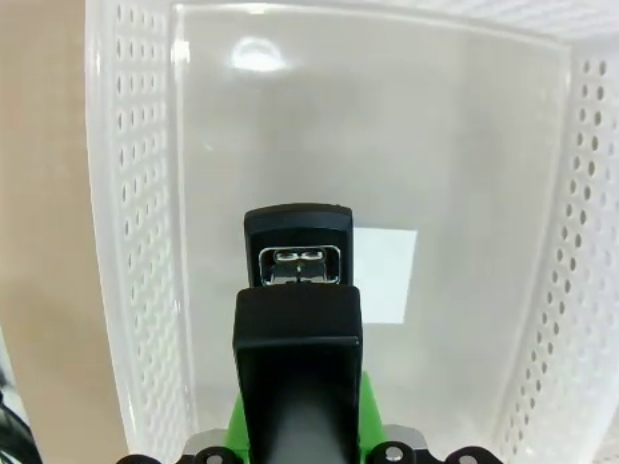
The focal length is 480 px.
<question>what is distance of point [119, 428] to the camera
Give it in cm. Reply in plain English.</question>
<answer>Point [119, 428] sits 25.4 centimeters from the camera.</answer>
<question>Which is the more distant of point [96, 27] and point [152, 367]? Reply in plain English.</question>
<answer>Depth comparison of point [96, 27] and point [152, 367]: the farther is point [152, 367].</answer>
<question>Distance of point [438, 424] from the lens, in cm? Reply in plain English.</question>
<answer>Point [438, 424] is at a depth of 26.8 centimeters.</answer>
